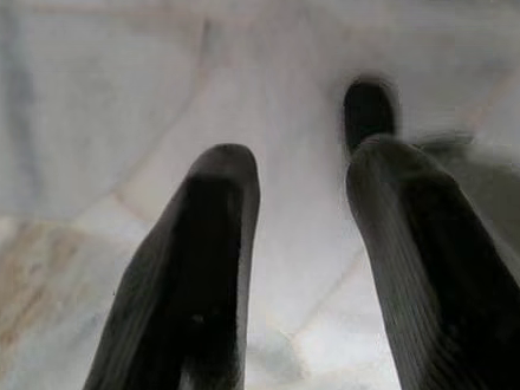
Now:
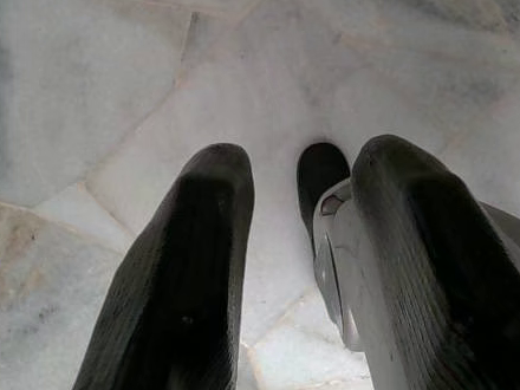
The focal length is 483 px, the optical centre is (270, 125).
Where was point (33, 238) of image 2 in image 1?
[74, 251]
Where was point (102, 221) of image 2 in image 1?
[137, 229]
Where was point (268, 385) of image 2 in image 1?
[313, 371]
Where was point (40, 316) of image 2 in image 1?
[90, 324]
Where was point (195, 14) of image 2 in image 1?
[207, 21]
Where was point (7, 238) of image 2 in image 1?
[48, 254]
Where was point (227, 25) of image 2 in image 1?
[239, 28]
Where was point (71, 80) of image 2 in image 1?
[94, 97]
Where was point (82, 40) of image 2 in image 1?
[100, 57]
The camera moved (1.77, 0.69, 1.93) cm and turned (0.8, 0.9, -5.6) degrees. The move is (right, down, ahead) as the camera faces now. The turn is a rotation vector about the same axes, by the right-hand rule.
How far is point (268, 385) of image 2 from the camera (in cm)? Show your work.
In image 1: (313, 371)
Lens distortion: small
Corrected for the turn = (313, 371) rotated by (-0.8, -0.9, 5.6) degrees = (281, 382)
Parallax in x = 281 - 268 = 13 px
Pixels from centre = 281 - 270 = 11 px
Depth = (focal length × move right - pixels from centre × move ahead) / parallax = (483 × 1.77 - 11 × 1.93) / 13 = (854.91 - 21.23) / 13 = 833.68 / 13 = 64.1 cm
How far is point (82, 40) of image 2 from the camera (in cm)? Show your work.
In image 1: (100, 57)
Lens distortion: small
Corrected for the turn = (100, 57) rotated by (-0.8, -0.9, 5.6) degrees = (99, 47)
Parallax in x = 99 - 82 = 17 px
Pixels from centre = 99 - 270 = -171 px
Depth = (focal length × move right - pixels from centre × move ahead) / parallax = (483 × 1.77 - (-171) × 1.93) / 17 = (854.91 - (-330.03)) / 17 = 1184.94 / 17 = 69.7 cm
